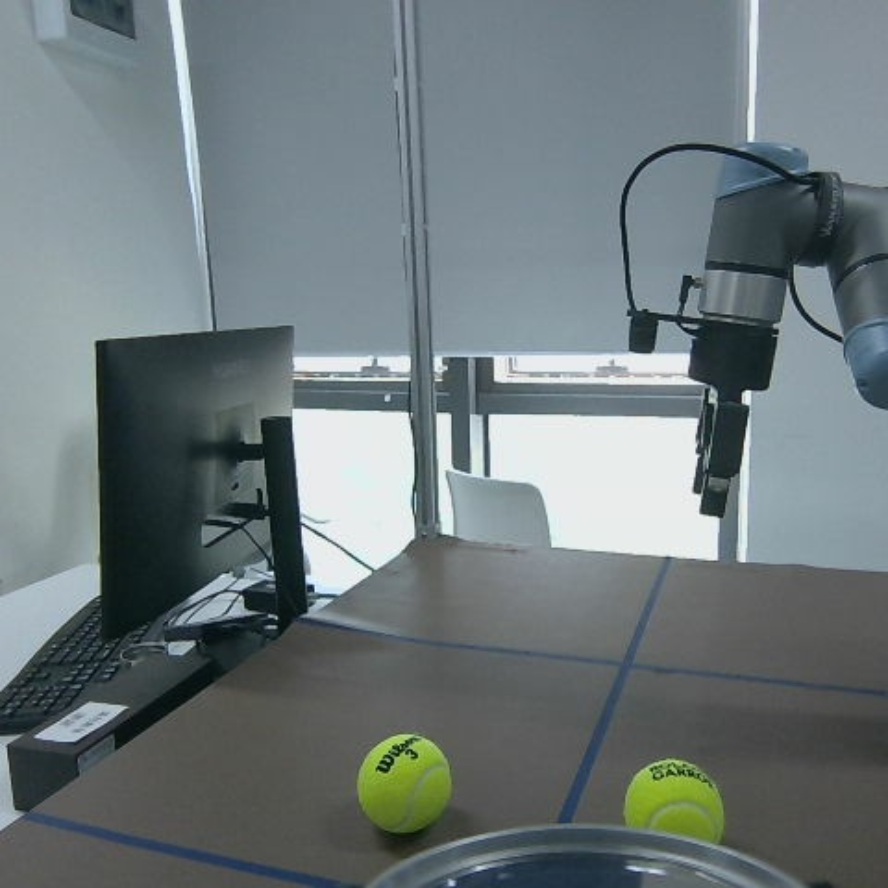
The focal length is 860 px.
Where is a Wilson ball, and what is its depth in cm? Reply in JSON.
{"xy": [404, 777], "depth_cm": 60.8}
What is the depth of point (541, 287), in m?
1.591
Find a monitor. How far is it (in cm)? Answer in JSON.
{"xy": [198, 500], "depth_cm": 103.1}
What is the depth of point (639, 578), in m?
1.335
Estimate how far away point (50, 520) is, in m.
2.217
